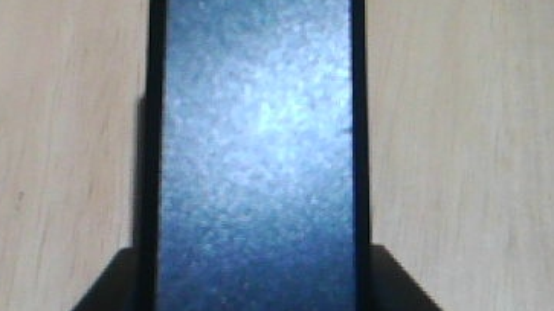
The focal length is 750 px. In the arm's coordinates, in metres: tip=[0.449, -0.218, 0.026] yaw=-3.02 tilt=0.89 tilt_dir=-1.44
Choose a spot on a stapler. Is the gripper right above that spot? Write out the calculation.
Stapler: at (258, 83)
Going straight down, the gripper lands at: (252, 302)
Error right in the image ≈ 0.000 m
Error up in the image ≈ 0.020 m
Image right, in the arm's axes = (cos(yaw), sin(yaw)) = (cos(-3.02), sin(-3.02)) = (-0.993, -0.121)
Image up, in the arm's axes = (-sin(yaw), cos(yaw)) = (0.121, -0.993)
Move = error right × image right + error up × image up = 0.000 × (-0.993, -0.121) + 0.020 × (0.121, -0.993) = (0.002, -0.020) m
New position = tip + move = (0.449, -0.218) + (0.002, -0.020) = (0.451, -0.238) m
Length of the move = √(0.002² + (-0.020)²) = 0.02010 m
Lined up (within 0.02 m)? 0.02010 ≥ 0.02, so no
